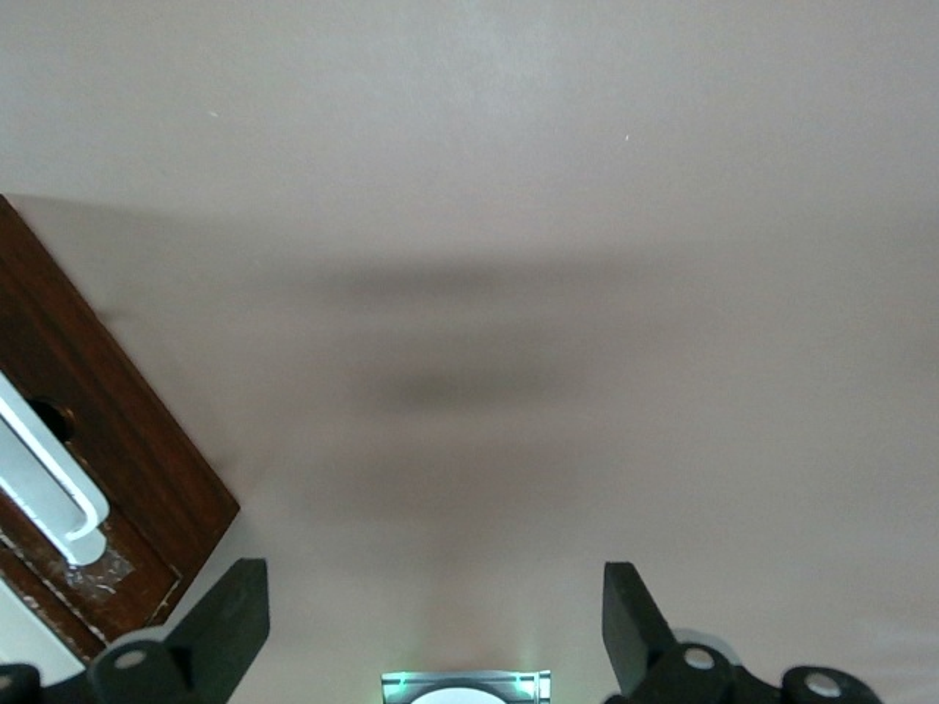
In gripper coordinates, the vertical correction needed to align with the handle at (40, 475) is 6 centimetres down.
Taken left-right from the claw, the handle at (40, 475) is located 29 centimetres to the left.
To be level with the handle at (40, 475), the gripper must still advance 22 centimetres.
